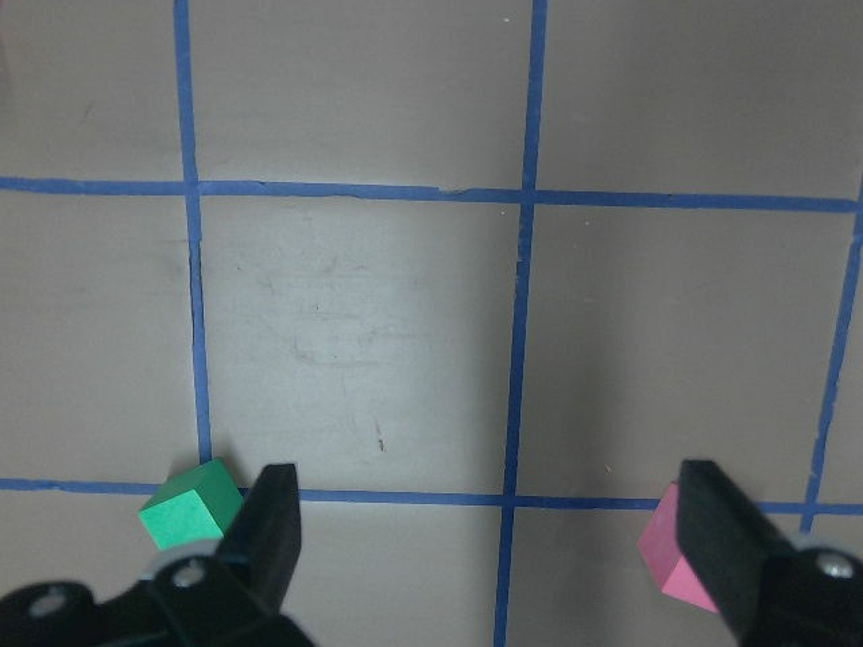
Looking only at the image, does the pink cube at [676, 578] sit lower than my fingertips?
Yes.
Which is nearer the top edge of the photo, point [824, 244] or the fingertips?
Point [824, 244].
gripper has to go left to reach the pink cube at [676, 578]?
No.
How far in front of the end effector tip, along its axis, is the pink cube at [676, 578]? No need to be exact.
0.26 metres.
